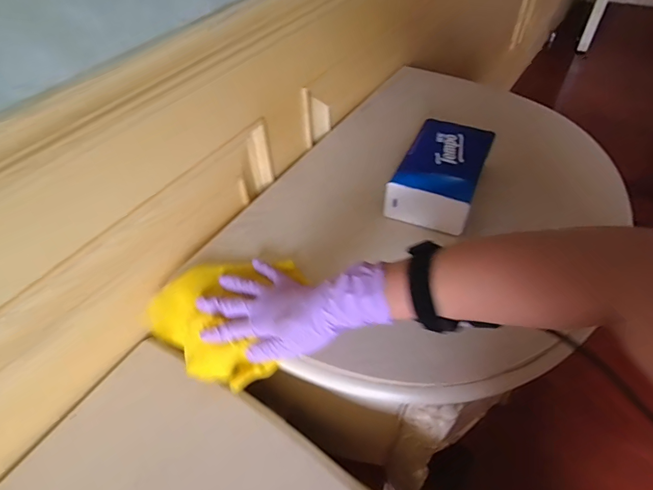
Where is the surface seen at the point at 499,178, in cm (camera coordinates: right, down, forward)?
(33.4, -12.9, 79.3)

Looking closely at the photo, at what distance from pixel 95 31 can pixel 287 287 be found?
302 mm

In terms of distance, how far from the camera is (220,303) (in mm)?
438

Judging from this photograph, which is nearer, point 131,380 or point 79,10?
point 79,10

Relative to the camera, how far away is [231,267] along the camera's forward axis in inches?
19.06

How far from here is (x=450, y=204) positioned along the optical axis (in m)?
0.486

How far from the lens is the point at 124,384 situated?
530mm

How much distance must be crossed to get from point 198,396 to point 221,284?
22.9cm

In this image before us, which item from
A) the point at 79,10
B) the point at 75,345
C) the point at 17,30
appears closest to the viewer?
the point at 17,30

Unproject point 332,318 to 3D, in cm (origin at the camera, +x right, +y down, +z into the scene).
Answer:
(0.4, 6.7, 36.7)

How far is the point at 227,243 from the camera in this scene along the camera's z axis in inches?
20.15

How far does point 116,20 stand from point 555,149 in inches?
26.23

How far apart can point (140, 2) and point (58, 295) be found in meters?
0.304

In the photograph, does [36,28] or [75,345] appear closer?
[36,28]

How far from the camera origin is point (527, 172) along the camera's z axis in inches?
29.42

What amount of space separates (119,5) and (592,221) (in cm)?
72.9

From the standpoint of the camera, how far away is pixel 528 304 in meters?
0.301

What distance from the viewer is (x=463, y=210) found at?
483 mm

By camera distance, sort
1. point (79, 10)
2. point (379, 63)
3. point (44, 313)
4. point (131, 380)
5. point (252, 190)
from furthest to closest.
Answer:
point (379, 63)
point (252, 190)
point (131, 380)
point (44, 313)
point (79, 10)

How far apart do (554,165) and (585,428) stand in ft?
1.692

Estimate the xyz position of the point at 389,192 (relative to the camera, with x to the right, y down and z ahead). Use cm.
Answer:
(7.9, -6.6, 51.4)

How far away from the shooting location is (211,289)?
46.7 cm

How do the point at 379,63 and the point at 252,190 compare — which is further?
the point at 379,63
